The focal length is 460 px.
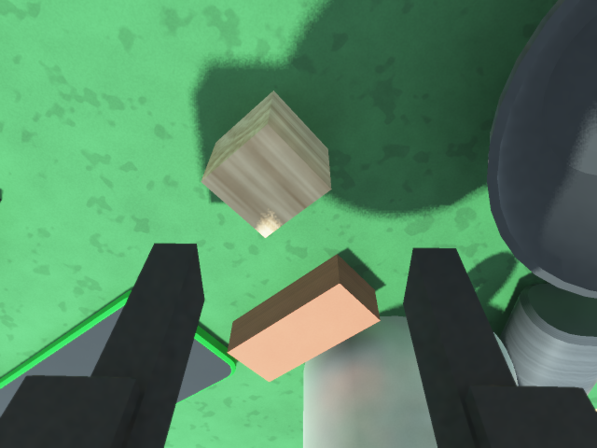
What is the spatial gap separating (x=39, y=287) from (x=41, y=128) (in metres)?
0.085

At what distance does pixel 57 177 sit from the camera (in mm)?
186

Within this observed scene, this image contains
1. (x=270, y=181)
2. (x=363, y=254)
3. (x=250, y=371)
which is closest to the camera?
(x=270, y=181)

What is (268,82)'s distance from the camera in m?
0.162

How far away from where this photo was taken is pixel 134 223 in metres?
0.198

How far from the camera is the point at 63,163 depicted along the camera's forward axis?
18.2cm

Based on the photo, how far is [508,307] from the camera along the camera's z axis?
223 mm

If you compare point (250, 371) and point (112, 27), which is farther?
point (250, 371)

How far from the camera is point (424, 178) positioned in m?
0.183

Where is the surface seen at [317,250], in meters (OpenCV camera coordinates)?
(0.009, 0.012, 0.205)

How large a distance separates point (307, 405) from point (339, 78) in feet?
0.499

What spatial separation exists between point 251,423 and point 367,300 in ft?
0.435

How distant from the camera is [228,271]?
213 millimetres

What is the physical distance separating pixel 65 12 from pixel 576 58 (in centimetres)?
16.8

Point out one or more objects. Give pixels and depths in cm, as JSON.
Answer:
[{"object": "block", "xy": [304, 319], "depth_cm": 20.2}, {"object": "plug", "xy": [552, 338], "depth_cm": 18.7}, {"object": "cube", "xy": [269, 166], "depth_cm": 14.7}, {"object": "mug", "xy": [369, 392], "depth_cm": 19.6}]

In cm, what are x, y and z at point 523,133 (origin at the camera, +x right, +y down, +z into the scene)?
(7.8, -3.1, 15.9)

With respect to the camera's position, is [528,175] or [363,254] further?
[363,254]

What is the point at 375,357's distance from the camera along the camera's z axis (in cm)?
20.9
